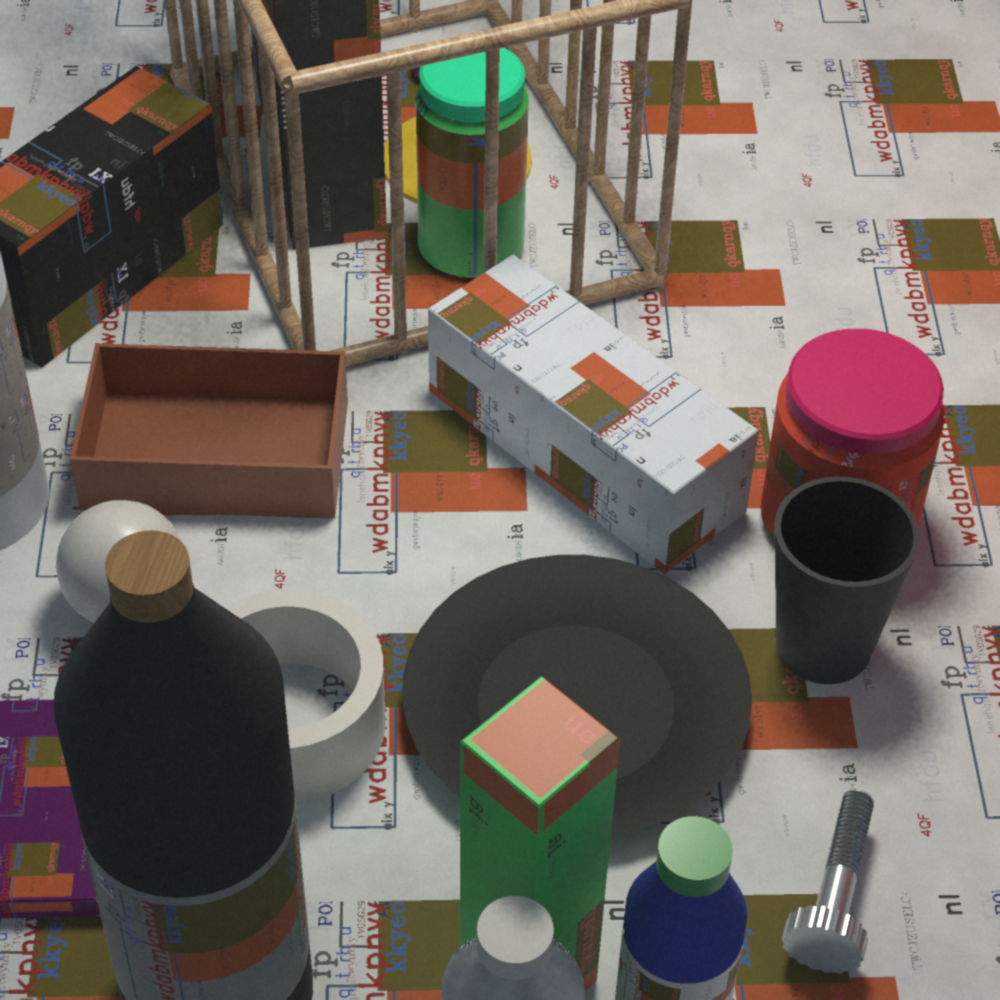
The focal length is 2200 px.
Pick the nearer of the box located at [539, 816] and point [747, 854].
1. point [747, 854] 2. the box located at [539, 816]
2
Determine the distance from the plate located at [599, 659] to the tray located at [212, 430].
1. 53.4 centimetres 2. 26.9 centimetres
2
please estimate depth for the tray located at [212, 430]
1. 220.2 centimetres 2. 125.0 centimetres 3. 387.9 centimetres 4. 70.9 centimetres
2
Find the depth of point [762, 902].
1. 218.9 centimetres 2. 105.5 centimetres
2
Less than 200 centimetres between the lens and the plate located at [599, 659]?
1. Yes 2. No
1
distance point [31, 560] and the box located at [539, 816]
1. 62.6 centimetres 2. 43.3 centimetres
2
